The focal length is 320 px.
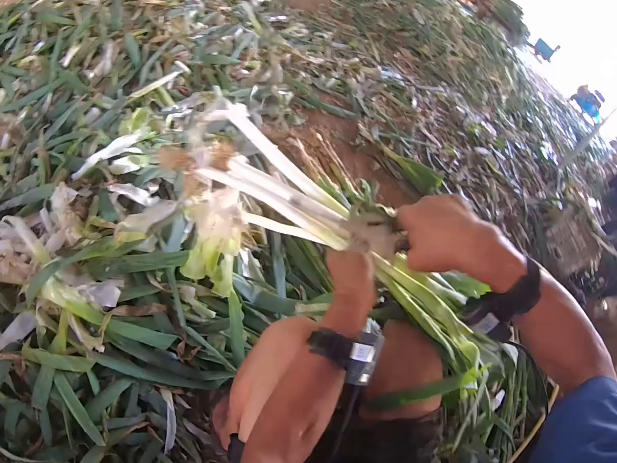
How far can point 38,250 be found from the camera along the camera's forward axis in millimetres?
486

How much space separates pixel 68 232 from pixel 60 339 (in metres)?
0.234

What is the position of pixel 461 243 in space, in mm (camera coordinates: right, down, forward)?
(162, 15, 304)

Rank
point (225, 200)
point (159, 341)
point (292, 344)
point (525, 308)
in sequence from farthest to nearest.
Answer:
point (159, 341) > point (225, 200) > point (292, 344) > point (525, 308)

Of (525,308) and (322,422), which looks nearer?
(525,308)

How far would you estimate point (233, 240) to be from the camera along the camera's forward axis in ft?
2.186

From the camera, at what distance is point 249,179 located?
49.4 centimetres

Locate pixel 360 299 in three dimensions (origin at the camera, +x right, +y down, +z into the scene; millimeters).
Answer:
(72, 93, 420)

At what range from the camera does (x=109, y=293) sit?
1.839 ft

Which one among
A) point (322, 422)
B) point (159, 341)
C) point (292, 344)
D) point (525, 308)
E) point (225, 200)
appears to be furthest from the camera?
point (159, 341)

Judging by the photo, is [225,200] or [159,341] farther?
[159,341]

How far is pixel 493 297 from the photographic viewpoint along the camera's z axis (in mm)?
290

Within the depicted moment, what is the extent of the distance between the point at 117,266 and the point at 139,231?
0.129m

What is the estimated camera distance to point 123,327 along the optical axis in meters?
0.565

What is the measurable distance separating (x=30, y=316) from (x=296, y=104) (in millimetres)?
1345

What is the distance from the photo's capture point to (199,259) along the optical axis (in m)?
0.626

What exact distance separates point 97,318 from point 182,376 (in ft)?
0.882

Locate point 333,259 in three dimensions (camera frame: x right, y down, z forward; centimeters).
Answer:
(3.6, 4.0, 45.3)

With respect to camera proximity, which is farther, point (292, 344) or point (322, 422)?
point (292, 344)

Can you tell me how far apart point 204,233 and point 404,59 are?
2.338 meters

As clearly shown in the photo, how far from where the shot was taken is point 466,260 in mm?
301

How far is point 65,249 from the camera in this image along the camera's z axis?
52.5 centimetres

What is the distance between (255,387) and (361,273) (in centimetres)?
22.6
